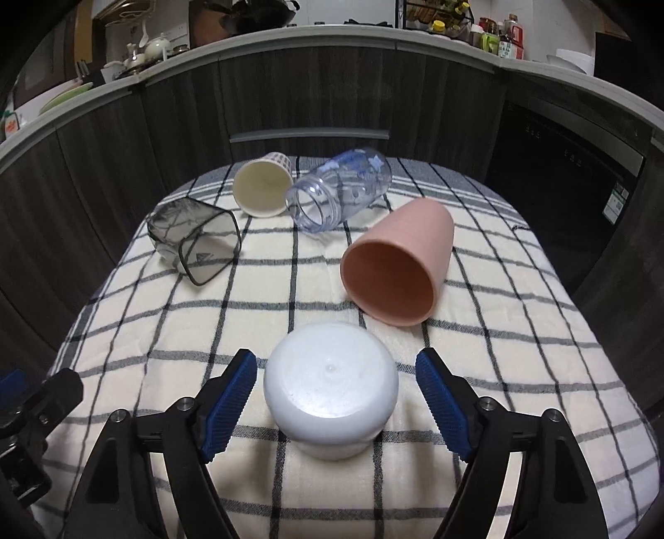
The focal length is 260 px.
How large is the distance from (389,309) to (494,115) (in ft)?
3.06

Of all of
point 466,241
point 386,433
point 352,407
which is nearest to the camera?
point 352,407

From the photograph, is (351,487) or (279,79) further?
(279,79)

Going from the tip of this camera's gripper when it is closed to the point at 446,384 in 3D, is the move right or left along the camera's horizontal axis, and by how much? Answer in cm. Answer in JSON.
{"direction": "right", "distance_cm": 4.0}

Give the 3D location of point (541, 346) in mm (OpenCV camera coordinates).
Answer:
(186, 55, 172)

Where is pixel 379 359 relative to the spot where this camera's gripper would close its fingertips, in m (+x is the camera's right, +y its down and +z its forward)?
(0.018, -0.004, -0.022)

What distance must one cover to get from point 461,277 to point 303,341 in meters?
0.18

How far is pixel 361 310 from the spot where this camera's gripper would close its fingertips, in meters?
0.08

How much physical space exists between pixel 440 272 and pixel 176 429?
163 millimetres

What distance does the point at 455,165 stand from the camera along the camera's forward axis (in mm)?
823

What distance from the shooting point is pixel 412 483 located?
0.371 ft

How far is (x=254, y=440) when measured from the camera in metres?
0.13

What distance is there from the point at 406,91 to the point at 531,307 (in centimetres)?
79.5

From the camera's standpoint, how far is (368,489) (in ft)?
0.37

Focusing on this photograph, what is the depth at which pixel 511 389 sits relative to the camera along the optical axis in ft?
0.49

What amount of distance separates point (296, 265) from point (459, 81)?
0.87m

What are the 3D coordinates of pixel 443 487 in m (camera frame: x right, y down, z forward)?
(0.065, 0.123, 0.109)

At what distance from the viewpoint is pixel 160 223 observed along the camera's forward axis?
0.20 m

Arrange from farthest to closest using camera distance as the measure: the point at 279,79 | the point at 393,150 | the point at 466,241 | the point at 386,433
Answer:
the point at 393,150 > the point at 279,79 > the point at 466,241 > the point at 386,433

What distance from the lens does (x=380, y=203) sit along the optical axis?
31.4 cm

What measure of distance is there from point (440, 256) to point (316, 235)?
14.4 cm

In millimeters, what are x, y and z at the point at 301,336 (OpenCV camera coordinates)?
(-16, 23, 115)

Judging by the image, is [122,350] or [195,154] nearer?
[122,350]

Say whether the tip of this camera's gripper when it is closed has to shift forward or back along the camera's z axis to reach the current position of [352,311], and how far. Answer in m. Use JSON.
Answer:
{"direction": "forward", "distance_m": 0.073}

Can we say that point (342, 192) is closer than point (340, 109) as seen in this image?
Yes

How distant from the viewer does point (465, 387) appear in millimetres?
81

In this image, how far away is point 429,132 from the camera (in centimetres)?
74.4
